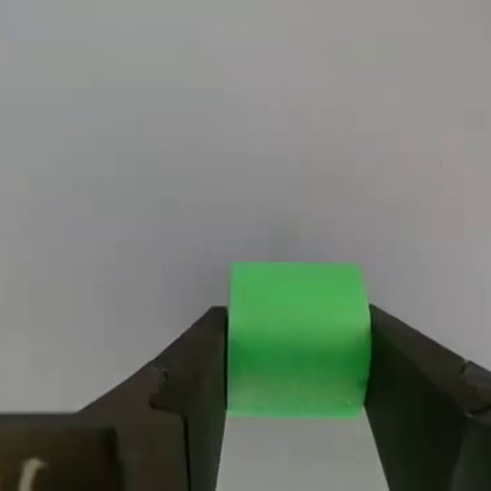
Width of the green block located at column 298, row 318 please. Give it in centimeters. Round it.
3
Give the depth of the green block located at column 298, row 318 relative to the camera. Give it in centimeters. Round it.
9
